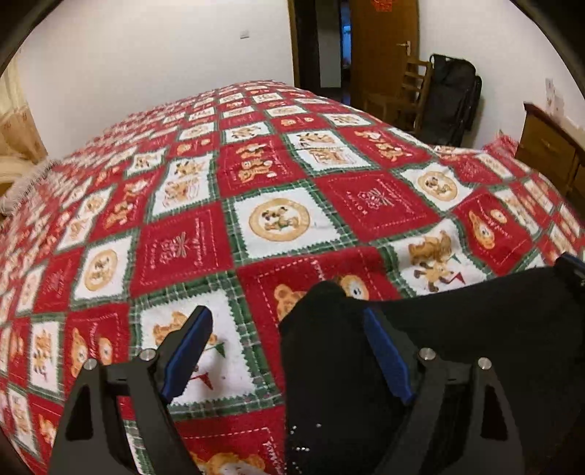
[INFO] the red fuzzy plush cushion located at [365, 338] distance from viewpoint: Not in the image.
